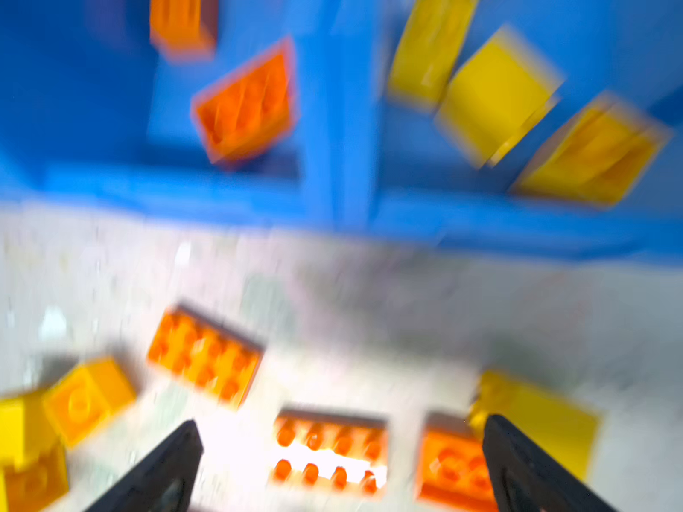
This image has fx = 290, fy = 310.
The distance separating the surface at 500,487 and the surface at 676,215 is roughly 12.6 cm.
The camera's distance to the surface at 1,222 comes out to 20.5 cm.
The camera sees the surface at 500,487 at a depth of 8.4 cm.
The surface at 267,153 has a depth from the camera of 18.4 cm.
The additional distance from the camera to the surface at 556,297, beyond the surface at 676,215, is 4.4 cm.
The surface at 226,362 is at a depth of 16.7 cm.
